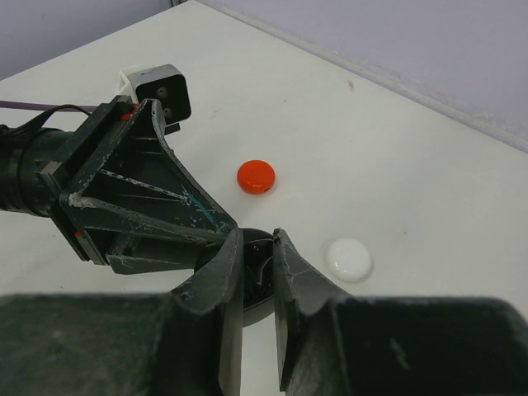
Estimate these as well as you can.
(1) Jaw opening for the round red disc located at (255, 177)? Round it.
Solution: My estimate is 5 cm.
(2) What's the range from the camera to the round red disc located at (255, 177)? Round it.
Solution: It's about 41 cm away.
